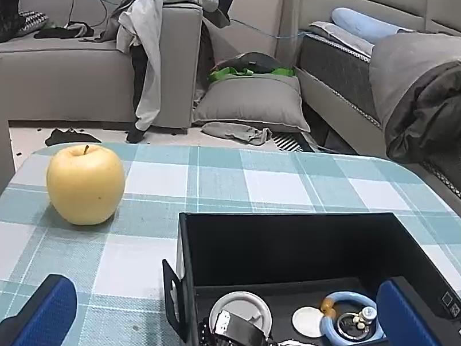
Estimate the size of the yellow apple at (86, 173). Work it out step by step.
Actual span ≈ 7.5 cm
Edges: (86, 143), (86, 226)
Apparent span = 226 − 143 = 83 px
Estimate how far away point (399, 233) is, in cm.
25.3
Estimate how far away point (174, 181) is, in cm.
41.3
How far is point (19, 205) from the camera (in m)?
0.33
